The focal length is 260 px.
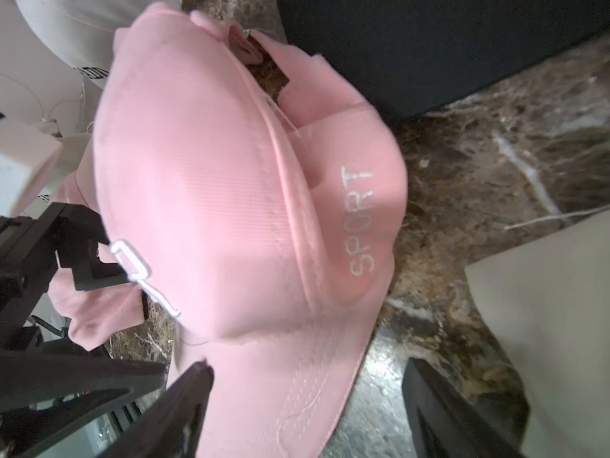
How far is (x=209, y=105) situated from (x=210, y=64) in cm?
1.9

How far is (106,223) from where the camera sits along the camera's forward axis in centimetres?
9.9

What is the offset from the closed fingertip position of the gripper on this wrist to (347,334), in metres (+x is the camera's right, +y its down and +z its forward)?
(0.018, -0.003, 0.027)

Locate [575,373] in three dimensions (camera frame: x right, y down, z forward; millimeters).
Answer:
(75, 37, 70)

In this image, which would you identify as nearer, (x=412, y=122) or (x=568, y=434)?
(x=568, y=434)

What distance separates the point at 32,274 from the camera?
0.155 metres

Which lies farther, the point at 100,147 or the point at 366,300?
the point at 366,300

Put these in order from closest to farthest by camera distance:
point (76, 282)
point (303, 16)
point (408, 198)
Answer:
1. point (408, 198)
2. point (303, 16)
3. point (76, 282)

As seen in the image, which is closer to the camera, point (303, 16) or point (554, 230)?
point (554, 230)

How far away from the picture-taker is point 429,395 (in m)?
0.077

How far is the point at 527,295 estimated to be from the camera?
0.082 meters

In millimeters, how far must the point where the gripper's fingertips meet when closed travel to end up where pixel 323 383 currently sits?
42

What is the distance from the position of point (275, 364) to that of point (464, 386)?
0.276 feet

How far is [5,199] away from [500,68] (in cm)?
19.8

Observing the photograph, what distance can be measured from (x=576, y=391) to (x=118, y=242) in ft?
0.503

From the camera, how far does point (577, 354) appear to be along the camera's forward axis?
0.070m

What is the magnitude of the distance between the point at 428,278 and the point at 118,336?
0.389m

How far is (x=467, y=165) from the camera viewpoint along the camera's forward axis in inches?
4.15

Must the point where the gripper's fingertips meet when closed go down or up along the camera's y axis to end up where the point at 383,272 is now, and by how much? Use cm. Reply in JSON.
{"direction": "up", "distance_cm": 3.3}

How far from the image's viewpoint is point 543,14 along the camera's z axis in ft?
0.253

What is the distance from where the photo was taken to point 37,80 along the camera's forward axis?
1.705 ft

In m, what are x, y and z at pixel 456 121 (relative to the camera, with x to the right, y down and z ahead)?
(0.065, -0.043, 0.108)

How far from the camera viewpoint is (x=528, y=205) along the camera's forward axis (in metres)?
0.093

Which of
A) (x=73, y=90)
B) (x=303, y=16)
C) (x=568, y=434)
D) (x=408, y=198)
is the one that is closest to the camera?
(x=568, y=434)

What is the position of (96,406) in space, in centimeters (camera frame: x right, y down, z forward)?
(-11.0, 8.7, 13.7)

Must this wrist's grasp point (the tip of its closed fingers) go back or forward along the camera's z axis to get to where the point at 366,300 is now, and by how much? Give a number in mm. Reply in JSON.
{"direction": "forward", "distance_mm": 20}

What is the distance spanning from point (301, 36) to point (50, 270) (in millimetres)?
219
